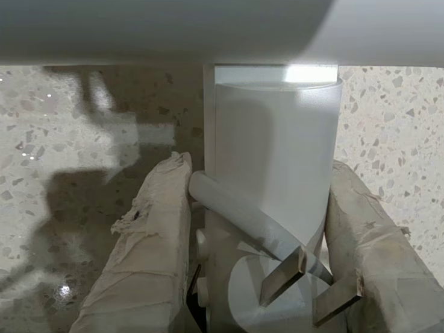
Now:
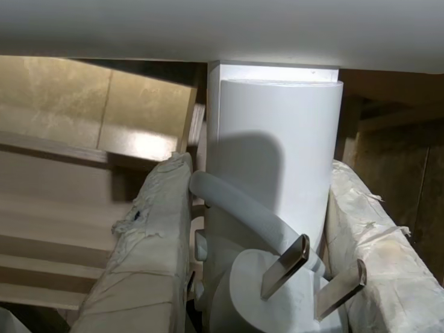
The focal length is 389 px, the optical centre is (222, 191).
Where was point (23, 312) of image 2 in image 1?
out of view
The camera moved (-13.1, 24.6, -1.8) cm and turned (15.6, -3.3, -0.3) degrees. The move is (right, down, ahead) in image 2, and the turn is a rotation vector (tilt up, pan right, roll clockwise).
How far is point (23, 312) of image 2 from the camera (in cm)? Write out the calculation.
Same point in image 1: out of view, so can't triangulate
Depth ≈ 71.6 cm
